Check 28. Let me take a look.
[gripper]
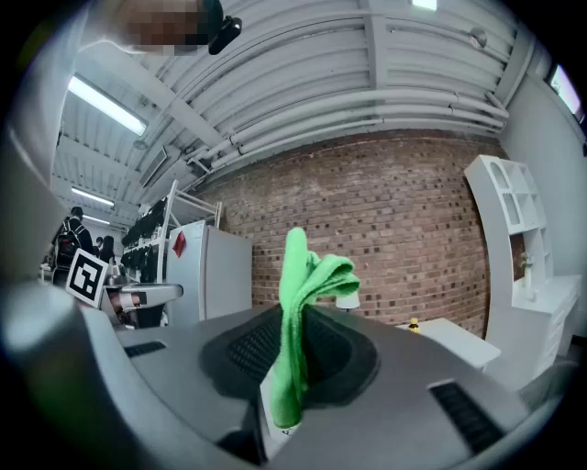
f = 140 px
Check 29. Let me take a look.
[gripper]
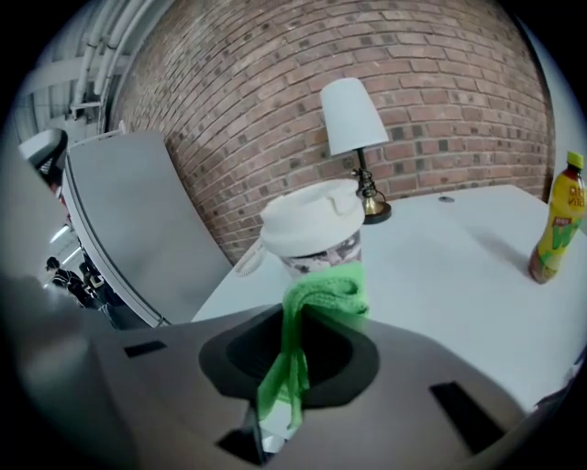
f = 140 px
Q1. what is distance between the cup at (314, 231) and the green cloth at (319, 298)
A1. 2.2 inches.

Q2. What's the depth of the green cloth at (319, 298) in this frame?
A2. 4.0 inches.

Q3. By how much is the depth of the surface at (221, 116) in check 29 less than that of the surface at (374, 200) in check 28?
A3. 24.5 inches.

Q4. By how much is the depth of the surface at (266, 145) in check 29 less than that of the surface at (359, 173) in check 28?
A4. 26.6 inches.

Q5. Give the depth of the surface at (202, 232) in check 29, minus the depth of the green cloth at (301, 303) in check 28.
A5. 23.8 inches.

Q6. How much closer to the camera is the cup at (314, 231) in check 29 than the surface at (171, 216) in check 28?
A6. 37.5 inches.

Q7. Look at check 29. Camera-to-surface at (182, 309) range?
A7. 20.3 inches.

